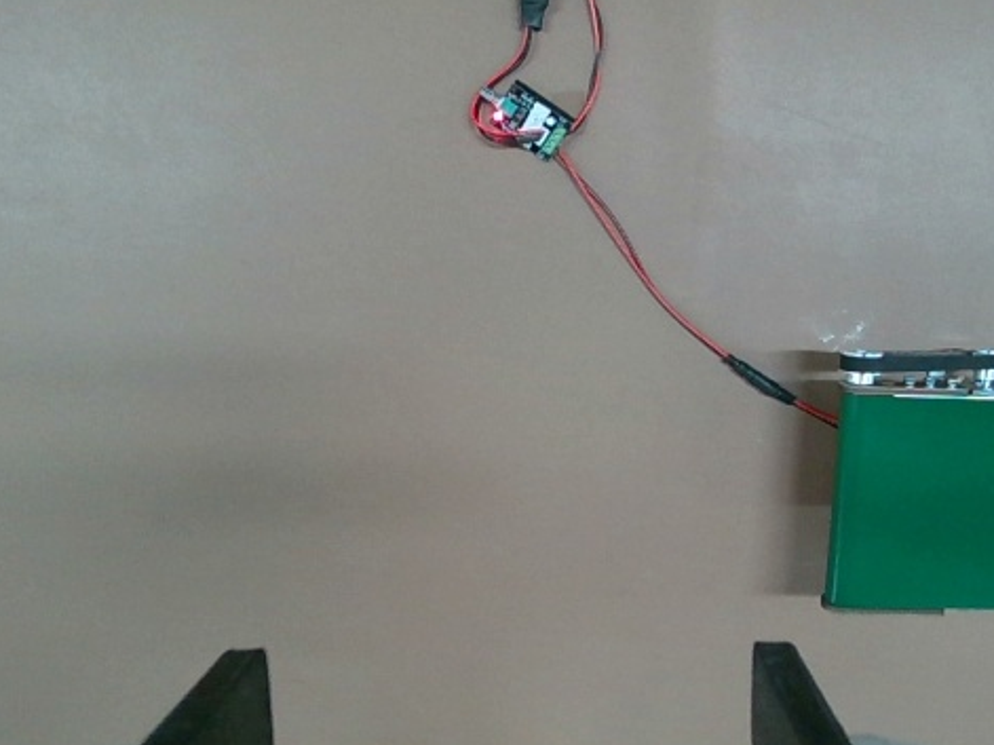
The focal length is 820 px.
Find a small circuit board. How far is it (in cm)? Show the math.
Position in the image: (526, 112)
Edge pixels: (501, 99), (561, 141)
Size in pixels = √((561 - 501)² + (141 - 99)²) = 73 px
Actual size ≈ 5.0 cm
Depth = focal length · actual size / size in pixels = 820 · 5.0 / 73 = 56.2 cm
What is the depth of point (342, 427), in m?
0.60
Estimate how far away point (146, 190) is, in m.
0.57
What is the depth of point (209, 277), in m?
0.58
